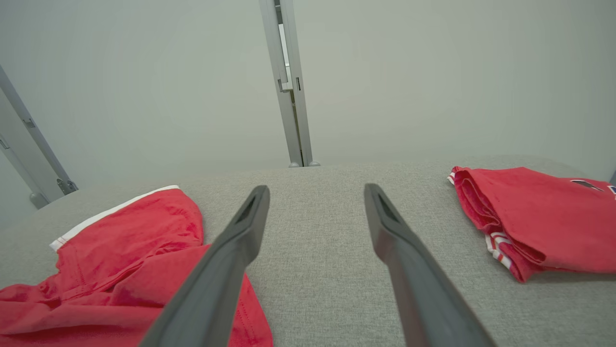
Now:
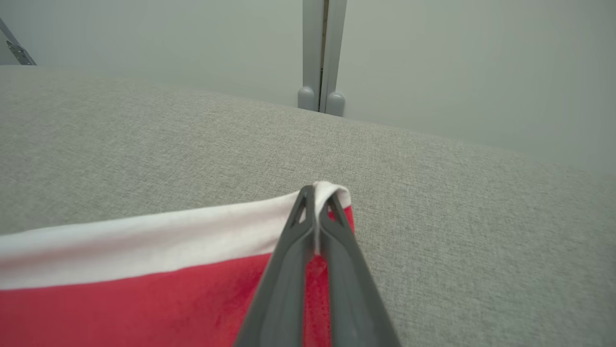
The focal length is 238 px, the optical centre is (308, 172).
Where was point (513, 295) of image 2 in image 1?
[393, 197]
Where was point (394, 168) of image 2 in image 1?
[343, 174]
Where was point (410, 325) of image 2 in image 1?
[353, 210]
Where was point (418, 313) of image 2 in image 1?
[356, 207]
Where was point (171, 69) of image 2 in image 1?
[197, 173]
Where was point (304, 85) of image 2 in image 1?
[291, 162]
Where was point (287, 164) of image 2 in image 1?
[295, 182]
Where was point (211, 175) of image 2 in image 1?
hidden
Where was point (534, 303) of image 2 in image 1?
[402, 197]
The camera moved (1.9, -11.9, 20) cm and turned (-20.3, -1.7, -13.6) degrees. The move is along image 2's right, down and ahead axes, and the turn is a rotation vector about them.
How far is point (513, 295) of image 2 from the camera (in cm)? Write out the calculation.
In image 1: (393, 197)
Lens distortion: too large to triangulate
Depth by eye ≈ 12.4 cm
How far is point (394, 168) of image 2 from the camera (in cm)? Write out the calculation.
In image 1: (343, 174)
Lens distortion: small
With the camera's turn undone = (343, 174) rotated by (20.3, 1.7, 13.6) degrees = (361, 97)
Parallax in y = 97 - 168 = -71 px
Pixels from centre = 97 - 172 = -75 px
Depth = (focal length · move down - pixels from centre · move ahead) / parallax = (238 · (-11.9) - (-75) · 20) / (-71) = (-2832.2 - (-1500)) / (-71) = -1332.2 / (-71) = 18.8 cm
